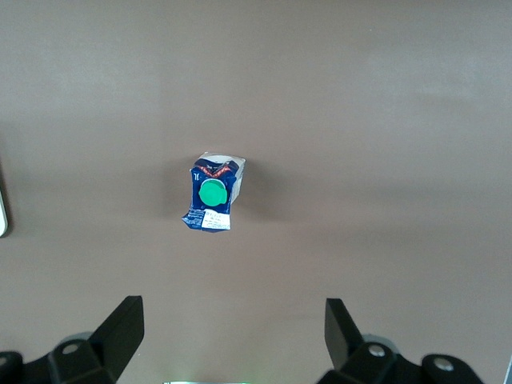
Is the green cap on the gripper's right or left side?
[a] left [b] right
[a]
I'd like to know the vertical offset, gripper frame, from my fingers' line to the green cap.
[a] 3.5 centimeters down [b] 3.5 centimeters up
[b]
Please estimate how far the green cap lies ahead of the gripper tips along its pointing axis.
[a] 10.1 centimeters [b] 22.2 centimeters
[b]
